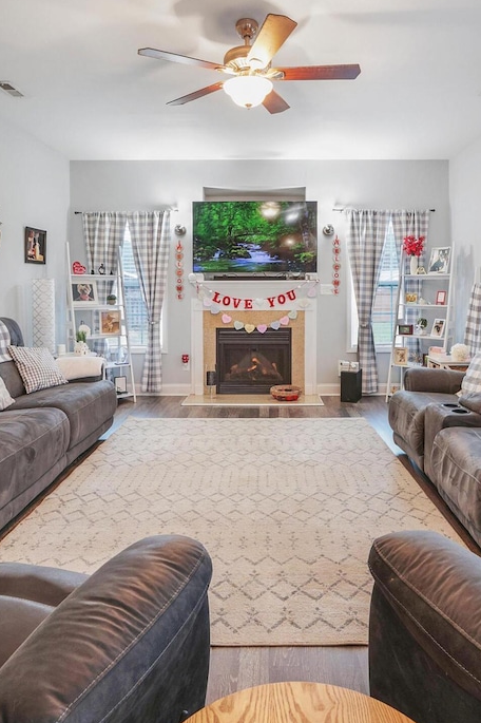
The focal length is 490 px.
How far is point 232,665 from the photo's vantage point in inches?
73.1

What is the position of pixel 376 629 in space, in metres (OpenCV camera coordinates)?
(0.39, 0.76, 1.47)

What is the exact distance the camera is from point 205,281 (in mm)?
5804

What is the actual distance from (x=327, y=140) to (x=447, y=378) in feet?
8.80

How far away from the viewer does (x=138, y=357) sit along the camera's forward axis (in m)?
6.07

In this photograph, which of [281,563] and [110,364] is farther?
[110,364]

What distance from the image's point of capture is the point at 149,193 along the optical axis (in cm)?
575

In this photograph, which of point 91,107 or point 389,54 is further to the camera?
point 91,107

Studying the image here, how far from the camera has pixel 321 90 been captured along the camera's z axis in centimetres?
343

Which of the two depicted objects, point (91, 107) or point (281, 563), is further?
point (91, 107)

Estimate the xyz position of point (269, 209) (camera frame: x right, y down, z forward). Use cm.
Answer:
(33, -176, 553)

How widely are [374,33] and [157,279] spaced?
371 cm

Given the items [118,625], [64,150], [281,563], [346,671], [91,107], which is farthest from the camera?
[64,150]

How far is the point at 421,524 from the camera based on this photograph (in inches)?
108

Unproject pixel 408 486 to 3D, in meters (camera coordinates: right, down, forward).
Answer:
(1.10, 0.80, 3.25)

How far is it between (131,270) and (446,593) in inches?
212

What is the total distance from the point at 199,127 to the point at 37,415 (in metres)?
2.85

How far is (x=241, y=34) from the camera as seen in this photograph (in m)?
2.61

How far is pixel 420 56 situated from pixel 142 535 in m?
3.28

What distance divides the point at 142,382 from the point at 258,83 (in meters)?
4.07

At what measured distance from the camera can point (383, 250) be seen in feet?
18.6

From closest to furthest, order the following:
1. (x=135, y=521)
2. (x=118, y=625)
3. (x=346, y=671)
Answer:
1. (x=118, y=625)
2. (x=346, y=671)
3. (x=135, y=521)

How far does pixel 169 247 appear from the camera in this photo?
19.0ft
